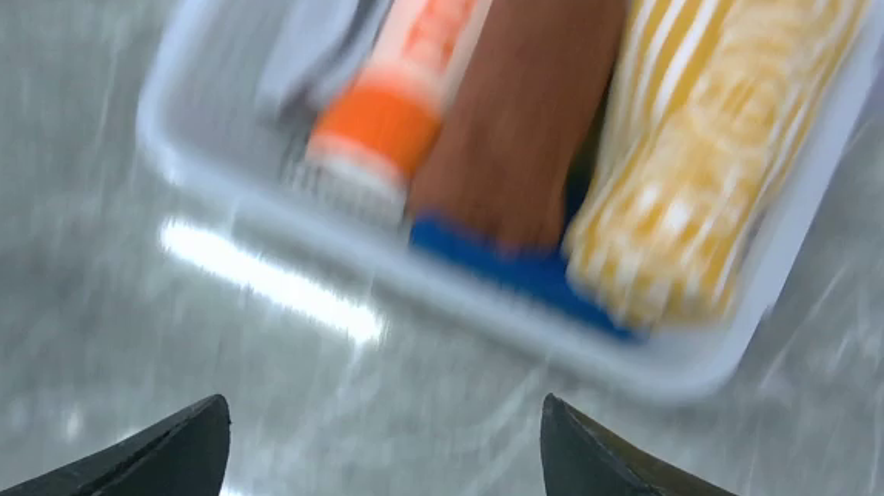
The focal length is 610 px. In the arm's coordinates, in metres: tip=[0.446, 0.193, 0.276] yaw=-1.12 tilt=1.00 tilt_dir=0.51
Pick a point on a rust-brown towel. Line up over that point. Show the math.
Rust-brown towel: at (492, 177)
Spot straight below the gripper: (435, 409)
Gap right in the picture ≈ 0.035 m
Gap up in the picture ≈ 0.114 m
Picture right, in the arm's axes = (cos(yaw), sin(yaw)) = (cos(-1.12), sin(-1.12)) = (0.436, -0.900)
Picture up, in the arm's axes = (-sin(yaw), cos(yaw)) = (0.900, 0.436)
Move = gap right · picture right + gap up · picture up = 0.035 · (0.436, -0.900) + 0.114 · (0.900, 0.436) = (0.118, 0.018) m
New position = tip + move = (0.446, 0.193) + (0.118, 0.018) = (0.564, 0.211) m
Distance to move = √(0.118² + 0.018²) = 0.119 m
Lined up before the move (within 0.02 m)? 0.119 ≥ 0.02, so no
